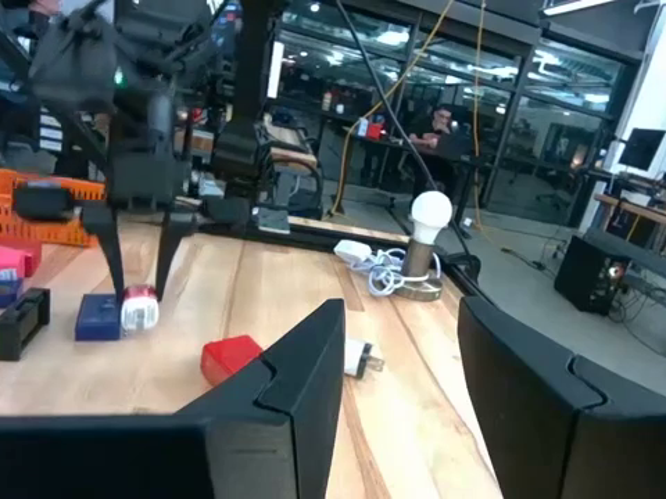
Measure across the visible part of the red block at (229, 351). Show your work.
Actual span ~ 4.9 cm
Edges: (202, 371), (250, 338)
Apparent span = sqrt((250 - 202)**2 + (371 - 338)**2) = 58 px
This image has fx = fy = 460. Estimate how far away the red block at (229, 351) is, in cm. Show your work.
Depth = focal length * actual span / apparent span = 460 * 4.9 / 58 = 38.9 cm
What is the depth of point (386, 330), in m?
0.548
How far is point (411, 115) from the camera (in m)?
4.091
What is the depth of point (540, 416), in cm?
6.9
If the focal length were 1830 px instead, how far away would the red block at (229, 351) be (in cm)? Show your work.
Depth = focal length * actual span / apparent span = 1830 * 4.9 / 58 = 154.6 cm
